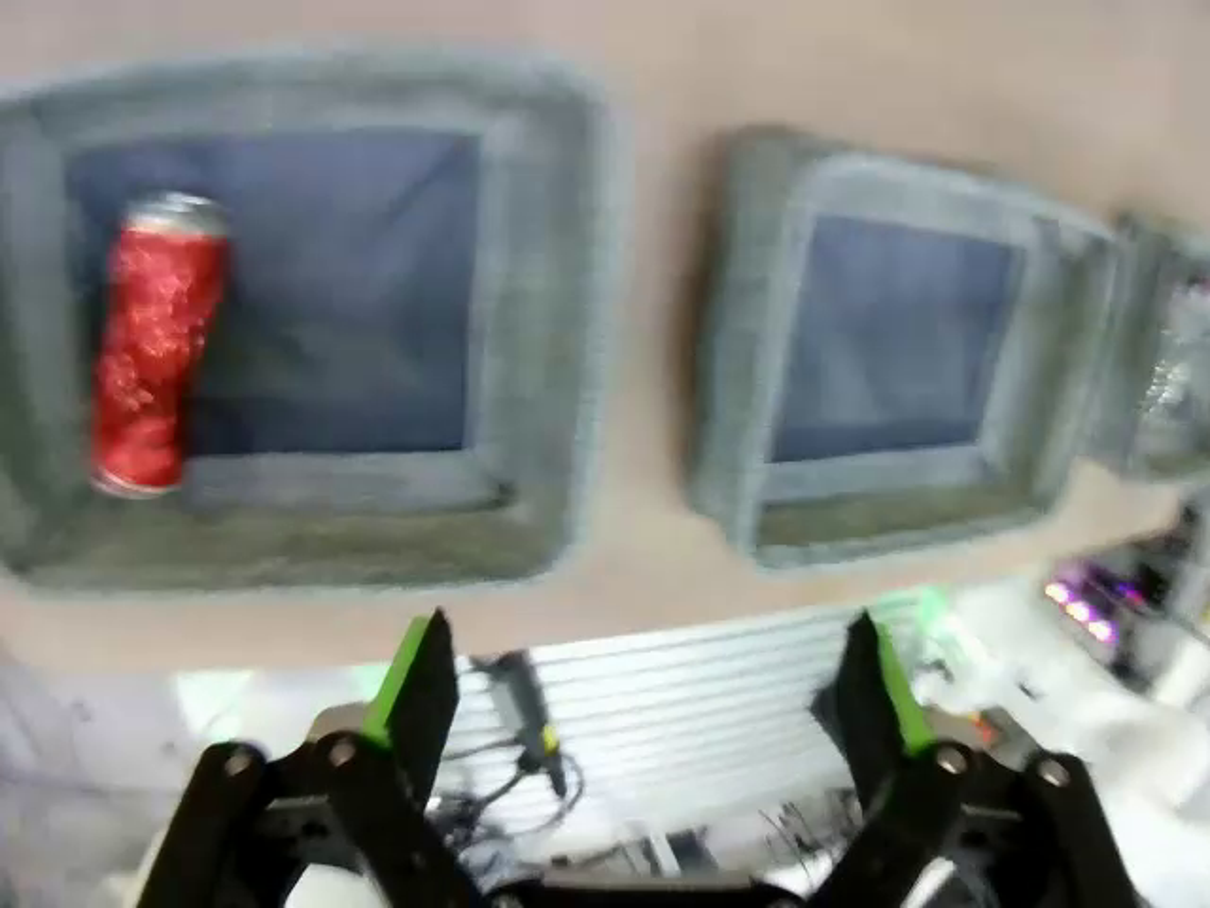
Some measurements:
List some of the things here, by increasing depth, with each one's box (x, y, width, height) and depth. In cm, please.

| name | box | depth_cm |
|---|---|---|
| red crushed soda can | [93, 193, 136, 305] | 22.2 |
| gray fabric bin | [0, 51, 616, 539] | 32.9 |
| gray fabric bin | [1091, 214, 119, 270] | 39.3 |
| gray fabric bin | [692, 129, 423, 439] | 41.3 |

